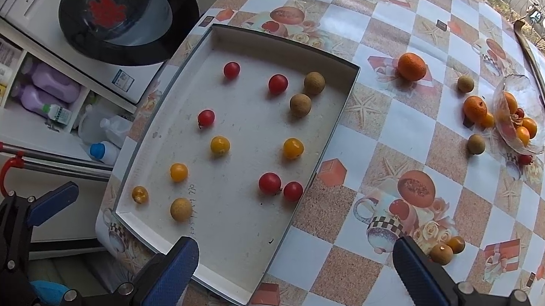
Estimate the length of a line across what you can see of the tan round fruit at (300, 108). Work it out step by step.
Physical span ≈ 2.6 cm
Edges: (300, 93), (300, 117)
Apparent span = 117 - 93 = 24 px
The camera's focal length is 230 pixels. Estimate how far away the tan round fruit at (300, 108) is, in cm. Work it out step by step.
Depth = focal length * physical span / apparent span = 230 * 2.6 / 24 = 24.9 cm
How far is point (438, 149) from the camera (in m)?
0.25
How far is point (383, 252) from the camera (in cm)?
23.9
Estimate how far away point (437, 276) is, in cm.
7.1
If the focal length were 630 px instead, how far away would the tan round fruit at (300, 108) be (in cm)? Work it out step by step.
Depth = focal length * physical span / apparent span = 630 * 2.6 / 24 = 68.2 cm
